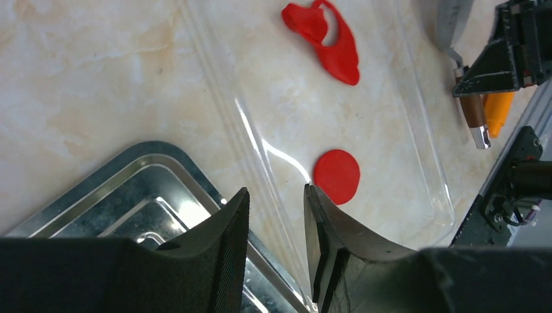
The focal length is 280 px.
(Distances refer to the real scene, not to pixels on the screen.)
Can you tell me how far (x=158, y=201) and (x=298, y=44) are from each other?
212mm

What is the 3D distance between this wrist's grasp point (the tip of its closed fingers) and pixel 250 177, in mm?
137

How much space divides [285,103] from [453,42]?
11.64 inches

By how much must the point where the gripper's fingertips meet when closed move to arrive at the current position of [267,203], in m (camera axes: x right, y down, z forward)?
(-0.013, 0.029, 0.142)

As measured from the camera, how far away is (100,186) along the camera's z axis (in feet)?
0.729

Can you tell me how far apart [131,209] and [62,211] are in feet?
0.154

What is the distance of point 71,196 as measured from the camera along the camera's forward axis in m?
0.213

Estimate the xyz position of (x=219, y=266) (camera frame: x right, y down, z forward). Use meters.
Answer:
(-0.015, 0.027, 0.070)

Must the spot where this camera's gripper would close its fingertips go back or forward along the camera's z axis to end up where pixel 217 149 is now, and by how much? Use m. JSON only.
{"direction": "forward", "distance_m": 0.118}

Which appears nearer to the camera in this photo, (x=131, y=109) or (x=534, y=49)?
(x=131, y=109)

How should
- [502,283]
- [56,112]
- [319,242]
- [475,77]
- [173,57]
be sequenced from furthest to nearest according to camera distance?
1. [475,77]
2. [173,57]
3. [56,112]
4. [319,242]
5. [502,283]

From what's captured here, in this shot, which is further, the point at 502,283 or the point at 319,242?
the point at 319,242

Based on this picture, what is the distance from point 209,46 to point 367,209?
0.258 meters

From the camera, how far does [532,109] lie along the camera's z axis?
523 mm

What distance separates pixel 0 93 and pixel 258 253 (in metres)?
0.244

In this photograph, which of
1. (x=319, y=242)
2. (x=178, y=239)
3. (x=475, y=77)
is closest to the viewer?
(x=178, y=239)

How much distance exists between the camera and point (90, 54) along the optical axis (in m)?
0.221

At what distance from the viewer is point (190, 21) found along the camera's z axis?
0.254m

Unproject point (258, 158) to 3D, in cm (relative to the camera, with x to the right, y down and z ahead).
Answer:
(-2.2, 0.2, 28.6)

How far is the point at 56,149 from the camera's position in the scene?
0.700 feet

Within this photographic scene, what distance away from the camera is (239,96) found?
0.906ft

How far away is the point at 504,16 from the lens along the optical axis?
0.308m

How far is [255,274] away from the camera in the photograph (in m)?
0.285

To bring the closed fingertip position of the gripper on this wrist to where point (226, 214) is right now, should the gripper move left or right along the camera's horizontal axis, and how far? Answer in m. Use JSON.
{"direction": "left", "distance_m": 0.020}

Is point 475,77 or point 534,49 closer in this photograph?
point 534,49

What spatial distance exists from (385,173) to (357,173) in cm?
5.1

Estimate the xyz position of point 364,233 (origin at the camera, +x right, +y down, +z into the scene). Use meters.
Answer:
(0.028, 0.025, 0.092)
